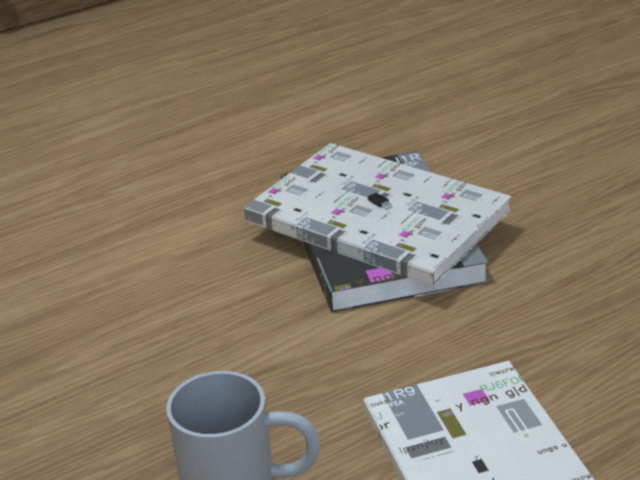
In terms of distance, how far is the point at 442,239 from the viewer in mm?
1077

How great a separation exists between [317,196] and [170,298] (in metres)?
0.178

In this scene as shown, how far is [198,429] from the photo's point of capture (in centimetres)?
88.2

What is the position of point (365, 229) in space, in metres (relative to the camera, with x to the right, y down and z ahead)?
(0.043, -0.010, 1.099)

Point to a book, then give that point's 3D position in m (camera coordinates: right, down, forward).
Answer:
(370, 231), at (0.047, -0.008, 1.096)

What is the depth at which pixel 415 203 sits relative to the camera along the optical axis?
3.713ft

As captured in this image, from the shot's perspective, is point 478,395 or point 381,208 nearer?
point 478,395

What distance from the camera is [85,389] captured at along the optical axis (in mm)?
992

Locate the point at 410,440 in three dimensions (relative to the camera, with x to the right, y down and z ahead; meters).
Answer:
(0.069, 0.153, 0.899)

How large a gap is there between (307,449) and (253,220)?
346 millimetres

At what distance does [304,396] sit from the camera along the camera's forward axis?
96.7 cm

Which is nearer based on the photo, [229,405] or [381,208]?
[229,405]

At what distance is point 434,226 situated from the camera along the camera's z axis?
1096 mm

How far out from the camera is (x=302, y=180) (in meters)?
1.181

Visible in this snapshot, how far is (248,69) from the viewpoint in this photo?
1.495 meters

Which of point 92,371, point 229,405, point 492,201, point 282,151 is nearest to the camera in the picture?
point 229,405

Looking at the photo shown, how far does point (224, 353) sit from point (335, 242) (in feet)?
0.506

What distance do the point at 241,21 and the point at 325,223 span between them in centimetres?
59.8
